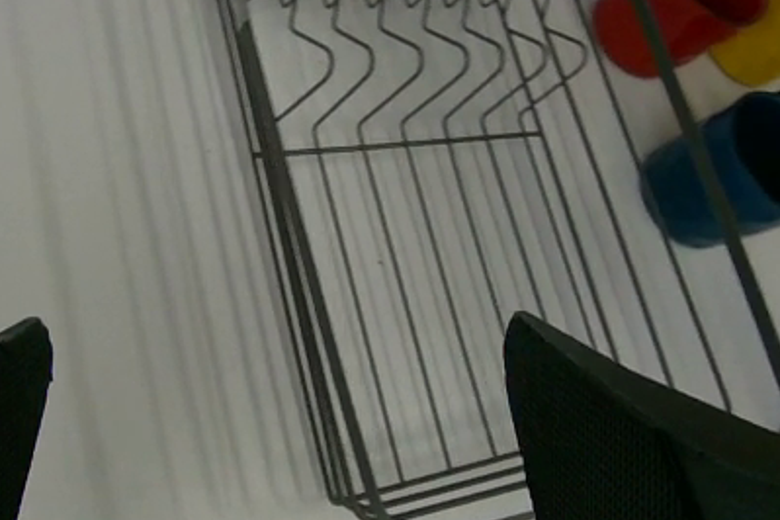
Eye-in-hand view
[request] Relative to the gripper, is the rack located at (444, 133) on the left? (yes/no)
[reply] no
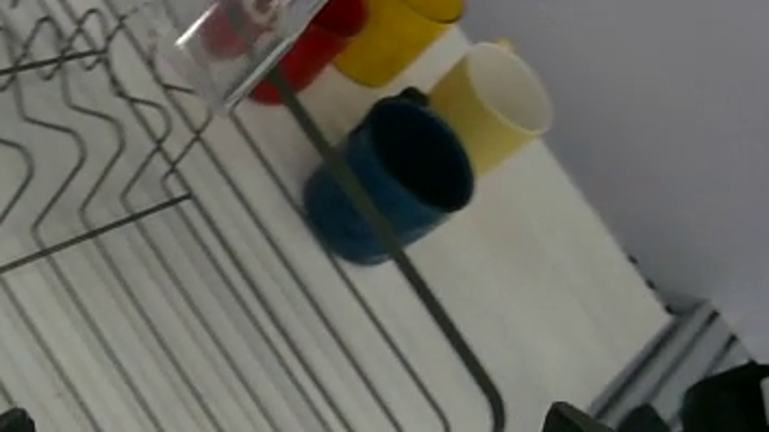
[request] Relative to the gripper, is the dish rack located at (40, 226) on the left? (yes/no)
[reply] yes
